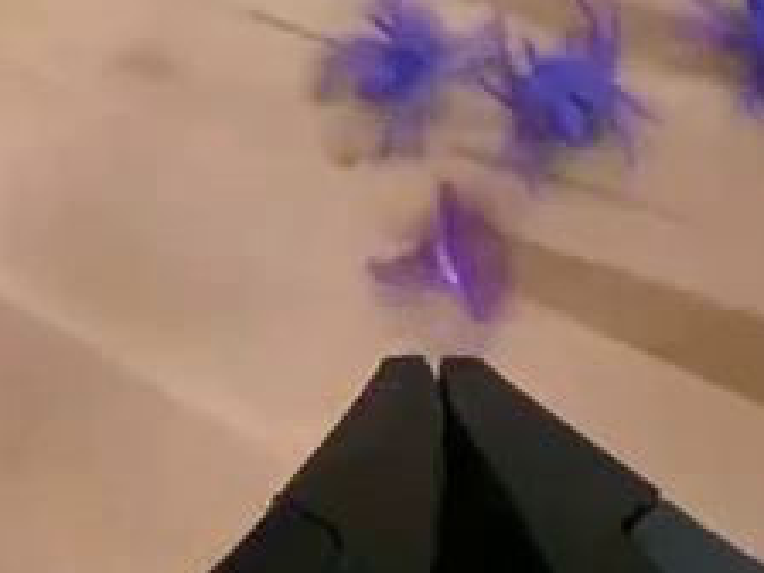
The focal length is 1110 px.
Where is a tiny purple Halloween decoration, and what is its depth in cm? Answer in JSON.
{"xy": [462, 260], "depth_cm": 18.9}
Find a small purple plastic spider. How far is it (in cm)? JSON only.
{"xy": [567, 100], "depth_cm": 18.3}
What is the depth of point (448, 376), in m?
0.099
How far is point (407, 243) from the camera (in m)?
0.193
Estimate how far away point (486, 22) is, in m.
0.192
